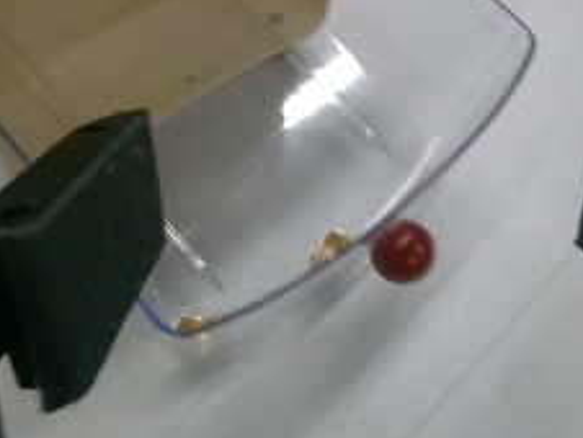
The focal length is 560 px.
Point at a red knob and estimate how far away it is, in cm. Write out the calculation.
Pixel: (403, 251)
Opposite edges: (381, 275), (427, 230)
Size in the image = sqrt((427 - 381)**2 + (275 - 230)**2) = 64 px
Physical size ~ 1.7 cm
Depth = focal length * physical size / size in the image = 560 * 1.7 / 64 = 14.9 cm
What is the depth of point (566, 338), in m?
0.188
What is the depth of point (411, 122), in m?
0.222
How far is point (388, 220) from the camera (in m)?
0.198
